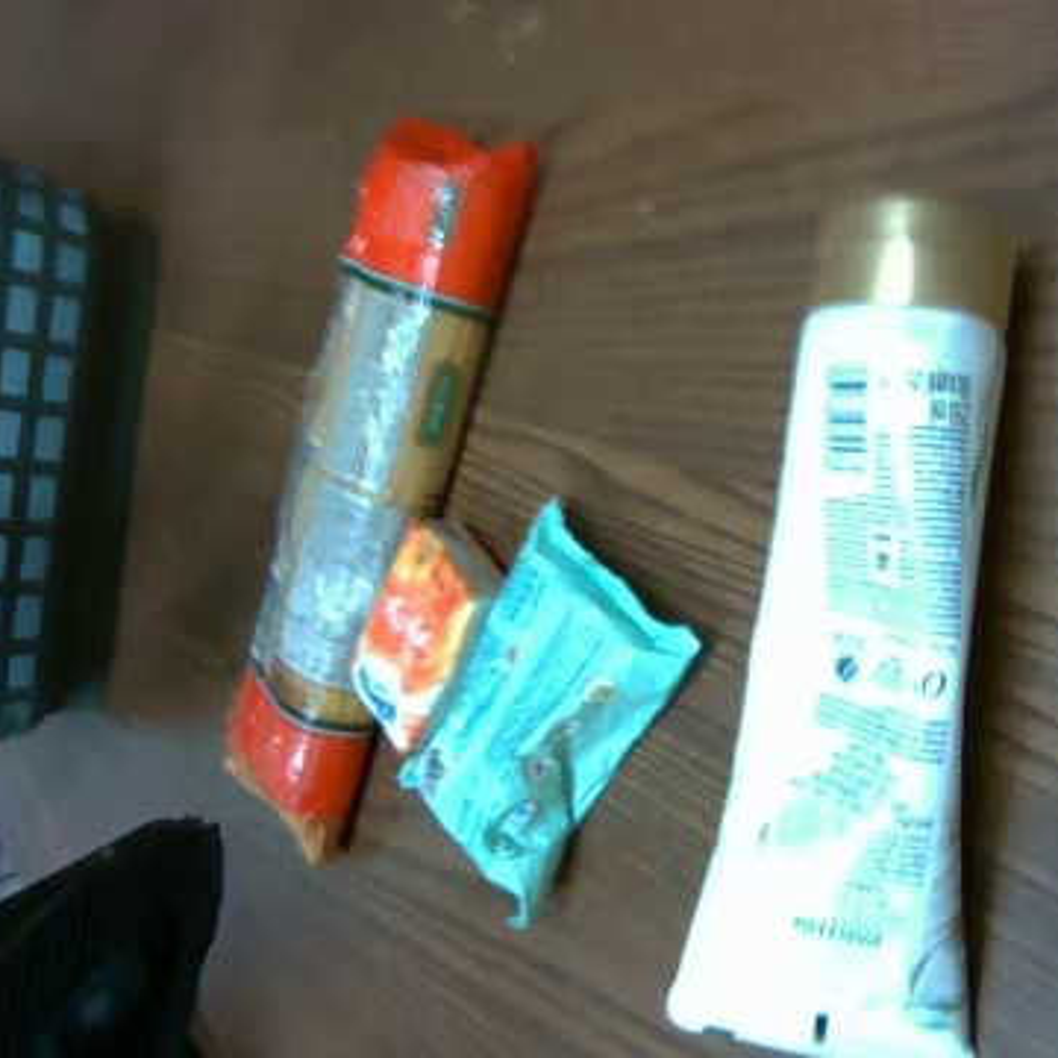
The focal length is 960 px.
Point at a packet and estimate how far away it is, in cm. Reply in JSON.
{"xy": [577, 662], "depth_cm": 30.3}
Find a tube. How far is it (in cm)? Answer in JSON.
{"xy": [827, 944], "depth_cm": 22.9}
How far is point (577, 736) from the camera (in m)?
0.31
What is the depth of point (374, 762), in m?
0.41
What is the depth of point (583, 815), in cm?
33.0
